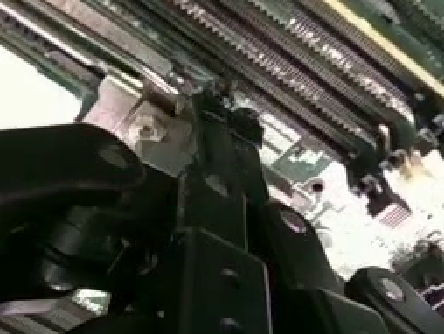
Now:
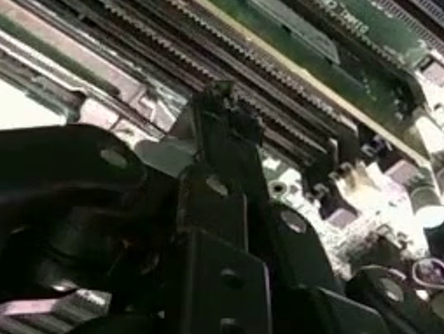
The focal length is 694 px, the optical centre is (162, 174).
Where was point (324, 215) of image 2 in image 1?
[373, 212]
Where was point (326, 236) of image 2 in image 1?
[369, 244]
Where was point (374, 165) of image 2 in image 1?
[434, 152]
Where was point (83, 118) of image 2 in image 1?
[99, 100]
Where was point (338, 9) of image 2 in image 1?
out of view
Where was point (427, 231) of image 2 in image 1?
out of view
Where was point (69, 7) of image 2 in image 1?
out of view
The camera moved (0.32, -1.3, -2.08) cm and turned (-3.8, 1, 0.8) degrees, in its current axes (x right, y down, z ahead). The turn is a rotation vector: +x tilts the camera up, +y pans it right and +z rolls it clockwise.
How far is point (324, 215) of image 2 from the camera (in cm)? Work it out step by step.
Same point in image 1: (373, 212)
Lens distortion: small
Without the rotation = (373, 212) rotated by (3.8, -1, -0.8) degrees = (360, 163)
Disparity in y = 163 - 215 = -52 px
Pixels from centre = 163 - 174 = -11 px
Depth = (focal length · move down - pixels from centre · move ahead) / disparity = (694 · (-1.3) - (-11) · (-2.08)) / (-52) = (-902.2 - 22.88) / (-52) = -925.08 / (-52) = 17.8 cm
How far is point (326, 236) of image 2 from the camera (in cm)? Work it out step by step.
Same point in image 1: (369, 244)
Lens distortion: small
Without the rotation = (369, 244) rotated by (3.8, -1, -0.8) degrees = (356, 195)
Disparity in y = 195 - 236 = -41 px
Pixels from centre = 195 - 174 = 21 px
Depth = (focal length · move down - pixels from centre · move ahead) / disparity = (694 · (-1.3) - 21 · (-2.08)) / (-41) = (-902.2 - (-43.68)) / (-41) = -858.52 / (-41) = 20.9 cm
